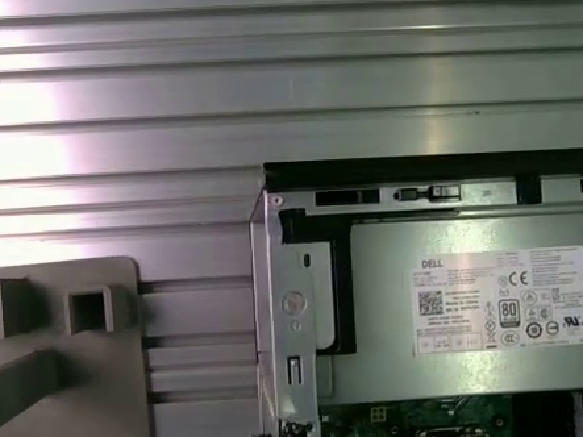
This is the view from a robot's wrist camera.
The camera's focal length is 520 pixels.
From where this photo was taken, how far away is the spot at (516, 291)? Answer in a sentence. The depth is 23.1 cm.
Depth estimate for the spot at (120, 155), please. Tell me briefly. Around 37.1 cm.
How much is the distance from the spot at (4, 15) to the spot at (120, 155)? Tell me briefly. About 13.5 cm, straight-line.
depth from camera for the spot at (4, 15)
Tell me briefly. Roughly 37.2 cm.
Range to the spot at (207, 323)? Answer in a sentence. I'd estimate 36.7 cm.
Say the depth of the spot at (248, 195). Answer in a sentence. The camera is 37.9 cm from the spot at (248, 195).
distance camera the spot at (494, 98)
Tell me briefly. Maybe 40.9 cm.
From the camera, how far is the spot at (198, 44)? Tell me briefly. Looks like 38.5 cm.
